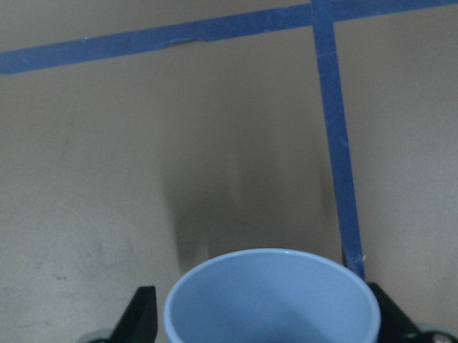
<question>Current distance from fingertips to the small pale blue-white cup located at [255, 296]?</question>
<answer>0.5 cm.</answer>
